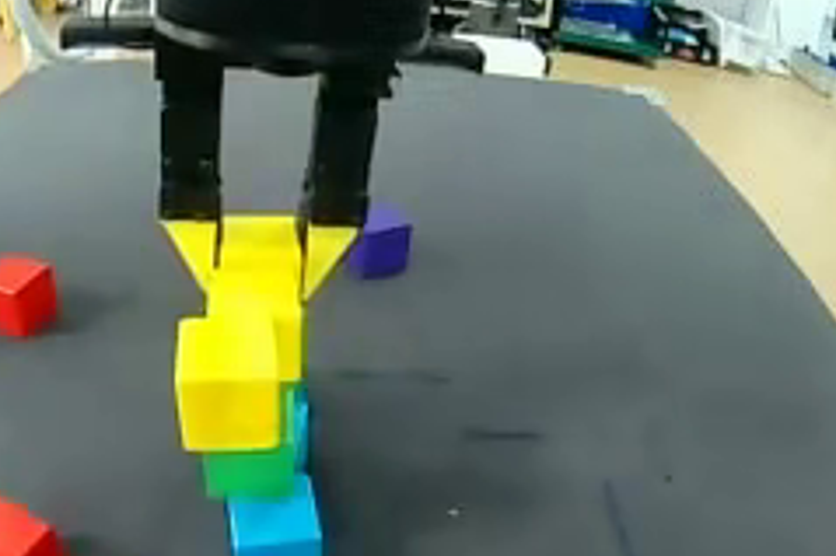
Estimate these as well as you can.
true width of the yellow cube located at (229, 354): 29 mm.
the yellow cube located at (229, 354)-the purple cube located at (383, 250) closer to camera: The yellow cube.
